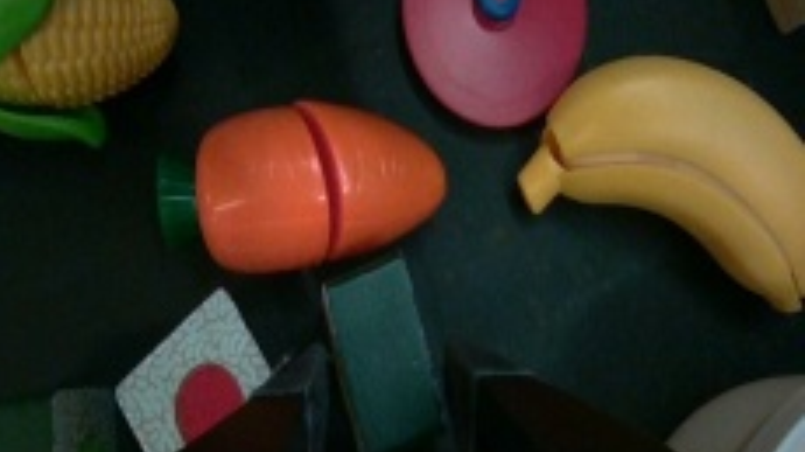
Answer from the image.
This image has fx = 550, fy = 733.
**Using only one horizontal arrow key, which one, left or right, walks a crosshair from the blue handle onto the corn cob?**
left

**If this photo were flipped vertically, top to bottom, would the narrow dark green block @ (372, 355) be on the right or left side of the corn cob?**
right

